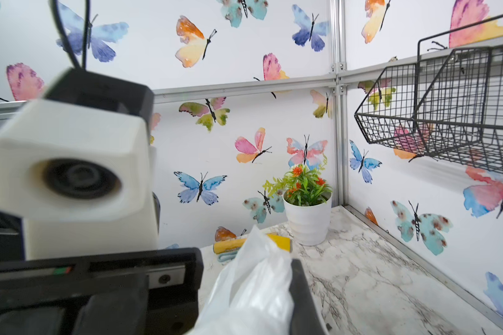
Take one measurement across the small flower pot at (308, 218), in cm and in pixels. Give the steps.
True size ≈ 10.3 cm
Edges: (288, 223), (329, 218)
Apparent size = √((329 − 288)² + (223 − 218)²) = 41 px
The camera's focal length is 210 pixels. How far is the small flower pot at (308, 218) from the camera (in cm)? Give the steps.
Depth = focal length × true size ÷ apparent size = 210 × 10.3 ÷ 41 = 52.8 cm
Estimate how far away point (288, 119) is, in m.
0.656
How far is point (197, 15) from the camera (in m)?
0.537
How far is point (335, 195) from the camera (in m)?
0.747
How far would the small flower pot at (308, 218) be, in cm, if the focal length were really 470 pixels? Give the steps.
Depth = focal length × true size ÷ apparent size = 470 × 10.3 ÷ 41 = 118.1 cm
